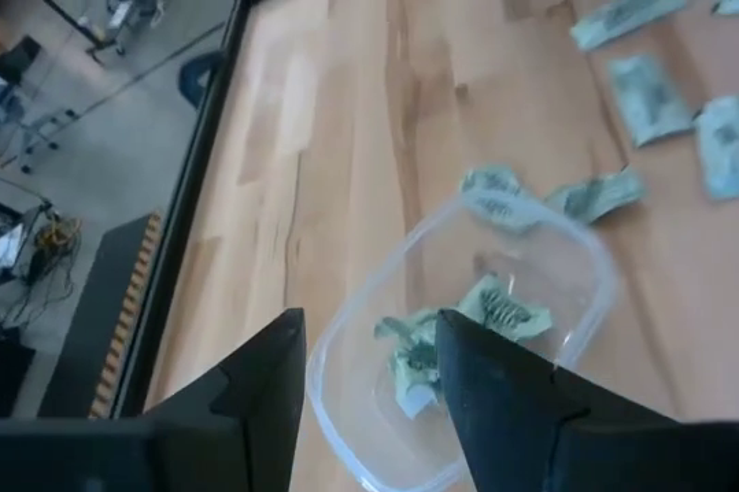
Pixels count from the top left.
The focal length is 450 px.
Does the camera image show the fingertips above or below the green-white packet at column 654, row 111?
Below
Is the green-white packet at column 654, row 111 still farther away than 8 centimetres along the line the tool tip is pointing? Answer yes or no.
Yes
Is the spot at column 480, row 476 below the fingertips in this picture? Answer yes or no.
Yes
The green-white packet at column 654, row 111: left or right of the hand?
right
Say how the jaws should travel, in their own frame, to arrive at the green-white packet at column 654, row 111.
Right: 16.3 centimetres, then up: 4.5 centimetres, then forward: 15.1 centimetres
